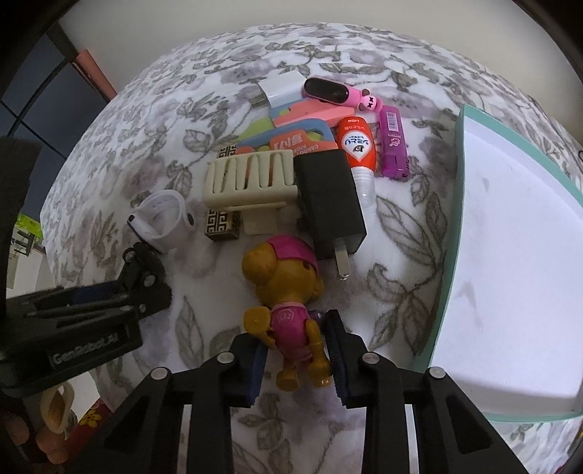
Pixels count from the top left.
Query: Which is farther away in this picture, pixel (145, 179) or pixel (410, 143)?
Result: For pixel (145, 179) versus pixel (410, 143), the deeper object is pixel (145, 179).
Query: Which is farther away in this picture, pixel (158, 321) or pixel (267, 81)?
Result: For pixel (158, 321) versus pixel (267, 81), the deeper object is pixel (267, 81).
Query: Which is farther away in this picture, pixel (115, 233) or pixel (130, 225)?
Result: For pixel (115, 233) versus pixel (130, 225), the deeper object is pixel (115, 233).
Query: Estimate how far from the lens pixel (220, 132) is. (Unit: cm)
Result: Relative to the camera, pixel (220, 132) sits at a depth of 19.0cm.
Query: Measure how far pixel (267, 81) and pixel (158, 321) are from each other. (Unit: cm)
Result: Measured point to point, pixel (267, 81) and pixel (158, 321) are 23.7cm apart.
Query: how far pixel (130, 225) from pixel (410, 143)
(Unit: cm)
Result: Going straight from pixel (130, 225) to pixel (410, 143) covers 23.4cm.
